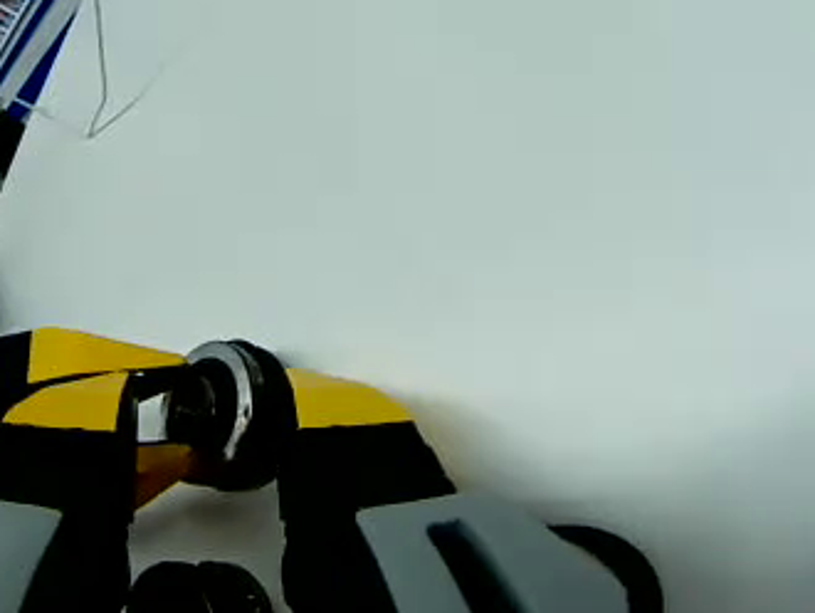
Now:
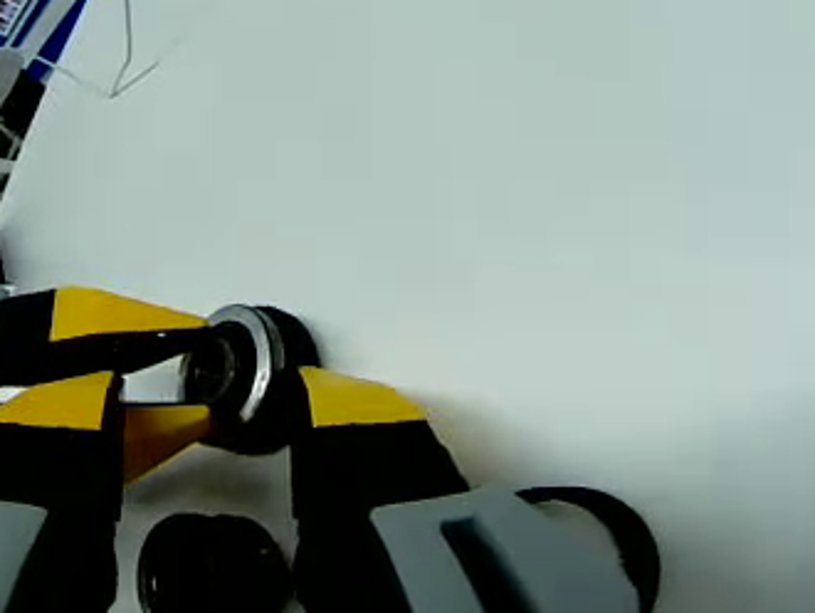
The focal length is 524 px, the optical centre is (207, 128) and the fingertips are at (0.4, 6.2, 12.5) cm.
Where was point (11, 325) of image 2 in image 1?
out of view
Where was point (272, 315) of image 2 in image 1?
[251, 351]
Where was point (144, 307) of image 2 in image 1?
[122, 347]
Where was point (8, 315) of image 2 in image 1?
out of view
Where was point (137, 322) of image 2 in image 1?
[115, 361]
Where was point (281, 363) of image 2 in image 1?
[261, 397]
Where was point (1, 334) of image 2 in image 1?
out of view
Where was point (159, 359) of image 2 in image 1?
[141, 397]
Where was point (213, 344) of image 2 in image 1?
[194, 382]
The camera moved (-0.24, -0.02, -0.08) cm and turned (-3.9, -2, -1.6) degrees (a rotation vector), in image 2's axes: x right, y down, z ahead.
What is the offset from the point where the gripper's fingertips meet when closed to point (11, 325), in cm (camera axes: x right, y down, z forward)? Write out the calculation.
In image 1: out of view, so can't triangulate
Depth by eye ≈ 14.9 cm
Right of the camera ≈ -6.2 cm
Down from the camera ≈ 6.2 cm
Offset = (right, down, depth) - fingertips = (-6.2, 6.2, 14.9) - (0.4, 6.2, 12.5) = (-6.6, 0.0, 2.4) cm
Is that point where the fingertips would close? no
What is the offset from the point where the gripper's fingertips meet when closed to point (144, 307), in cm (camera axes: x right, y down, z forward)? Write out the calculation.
In image 1: (122, 347)
Lens distortion: too large to triangulate
Depth by eye ≈ 14.7 cm
Right of the camera ≈ -1.8 cm
Down from the camera ≈ 5.3 cm
Offset = (right, down, depth) - fingertips = (-1.8, 5.3, 14.7) - (0.4, 6.2, 12.5) = (-2.2, -0.9, 2.2) cm
Is that point where the fingertips would close? no
